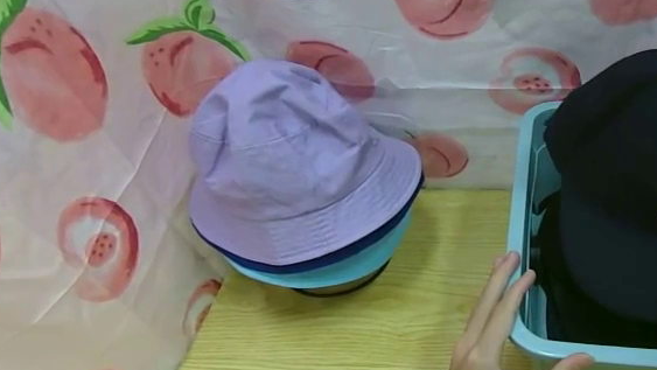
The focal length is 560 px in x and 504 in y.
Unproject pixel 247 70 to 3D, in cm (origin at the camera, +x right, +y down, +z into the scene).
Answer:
(-6.7, -11.1, 52.0)

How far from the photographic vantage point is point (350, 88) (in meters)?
0.624

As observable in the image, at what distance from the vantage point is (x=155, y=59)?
627 millimetres

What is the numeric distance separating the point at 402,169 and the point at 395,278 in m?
0.172

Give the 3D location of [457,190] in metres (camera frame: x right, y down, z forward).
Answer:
(0.171, 0.009, 0.741)

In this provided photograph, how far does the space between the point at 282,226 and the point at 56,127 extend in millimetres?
192

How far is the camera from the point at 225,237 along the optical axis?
58.7 centimetres

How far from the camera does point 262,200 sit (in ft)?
1.705

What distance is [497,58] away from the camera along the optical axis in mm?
537

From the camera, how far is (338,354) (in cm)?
60.8

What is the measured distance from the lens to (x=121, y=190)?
557mm

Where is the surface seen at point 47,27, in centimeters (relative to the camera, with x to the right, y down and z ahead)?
(-20.7, -13.3, 48.9)

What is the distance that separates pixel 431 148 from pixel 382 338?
0.821ft

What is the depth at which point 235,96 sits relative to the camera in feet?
1.650

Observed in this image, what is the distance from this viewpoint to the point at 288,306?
0.670 meters
